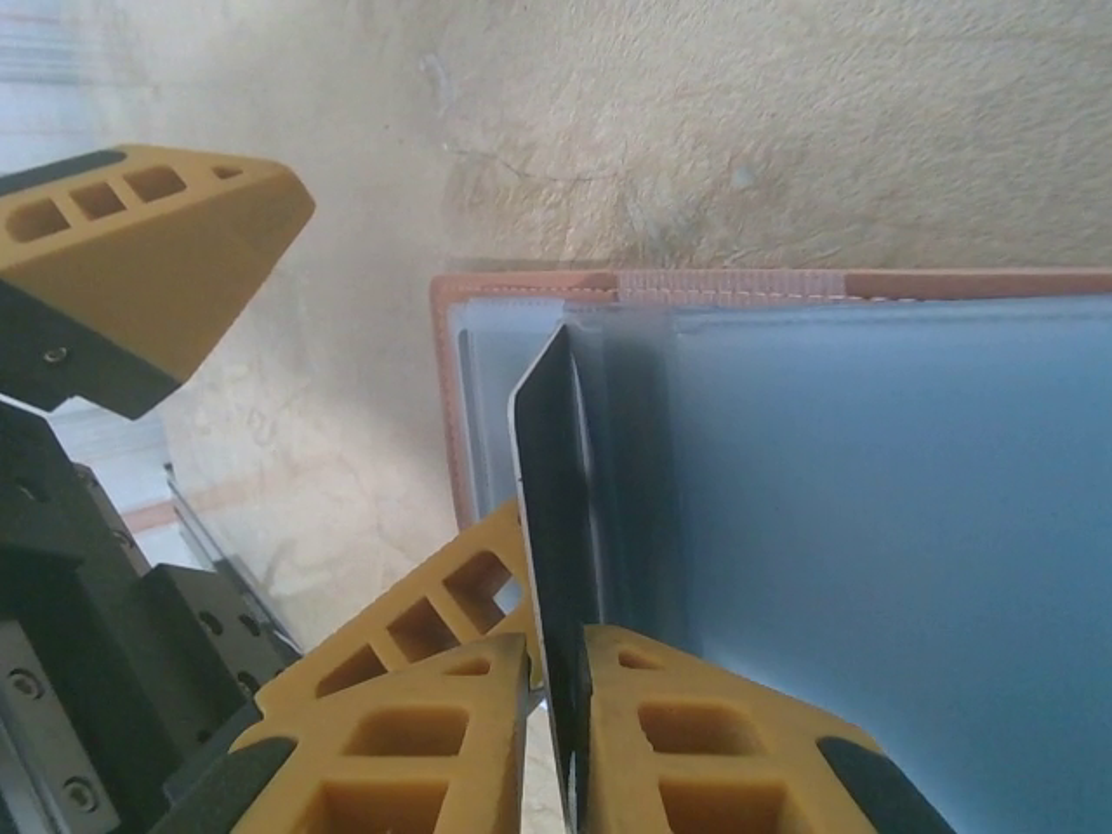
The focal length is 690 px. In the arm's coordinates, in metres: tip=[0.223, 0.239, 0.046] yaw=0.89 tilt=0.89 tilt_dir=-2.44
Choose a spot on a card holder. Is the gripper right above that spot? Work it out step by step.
Card holder: pixel (834, 522)
Going straight down, the gripper lands at: (560, 657)
Offset right in the picture ≈ 0.020 m
Offset up in the picture ≈ 0.017 m
Picture right, in the arm's axes = (cos(yaw), sin(yaw)) = (cos(0.89), sin(0.89)) = (0.629, 0.777)
Picture up, in the arm's axes = (-sin(yaw), cos(yaw)) = (-0.777, 0.629)
Move = offset right * picture right + offset up * picture up = 0.020 * (0.629, 0.777) + 0.017 * (-0.777, 0.629) = (-0.001, 0.026) m
New position = tip + move = (0.223, 0.239) + (-0.001, 0.026) = (0.222, 0.265) m
Distance to move = sqrt((-0.001)^2 + 0.026^2) = 0.026 m
Lined up (within 0.02 m)? 0.026 >= 0.02, so no
